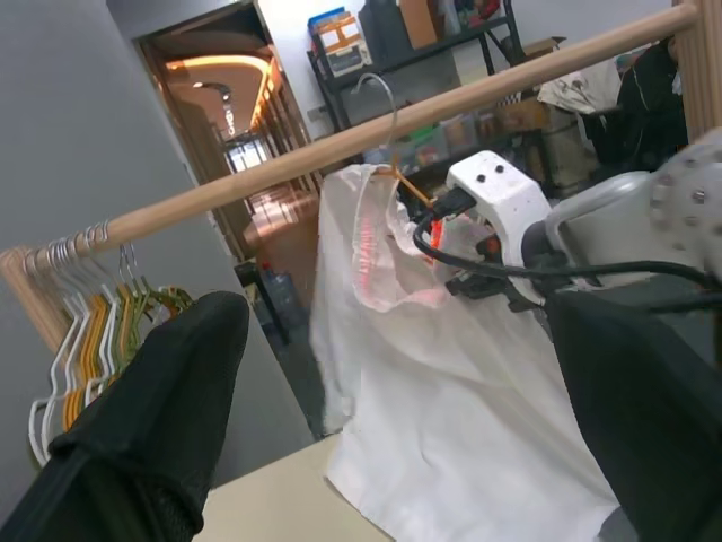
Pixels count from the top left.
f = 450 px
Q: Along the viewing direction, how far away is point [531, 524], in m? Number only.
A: 0.329
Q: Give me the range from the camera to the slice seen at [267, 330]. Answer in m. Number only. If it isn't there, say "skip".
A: skip
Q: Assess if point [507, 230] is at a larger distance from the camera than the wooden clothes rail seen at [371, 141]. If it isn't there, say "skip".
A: No
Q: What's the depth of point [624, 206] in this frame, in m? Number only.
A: 0.231
